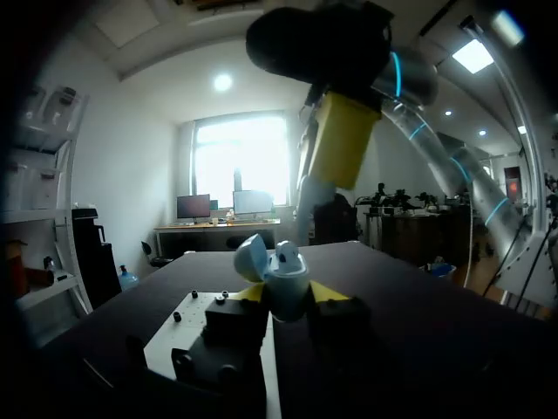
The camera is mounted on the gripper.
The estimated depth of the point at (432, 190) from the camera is 2.4 m.
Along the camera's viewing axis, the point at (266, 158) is 2.8 m out.
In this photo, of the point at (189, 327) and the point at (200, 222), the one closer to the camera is the point at (189, 327).
